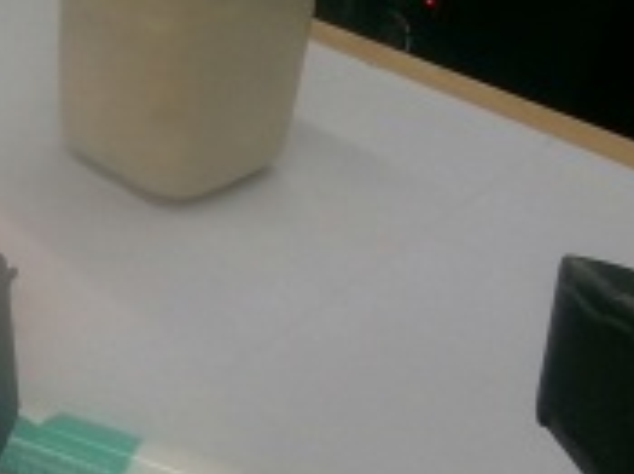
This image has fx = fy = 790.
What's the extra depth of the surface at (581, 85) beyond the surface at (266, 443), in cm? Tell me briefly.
Roughly 144.9 cm.
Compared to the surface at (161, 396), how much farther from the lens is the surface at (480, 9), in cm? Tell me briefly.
166.7 cm more distance.
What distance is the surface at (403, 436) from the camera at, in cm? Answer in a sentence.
I'd say 23.3 cm.
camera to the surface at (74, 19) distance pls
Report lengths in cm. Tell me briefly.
Approximately 29.6 cm.
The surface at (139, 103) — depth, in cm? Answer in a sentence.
The depth is 29.1 cm.
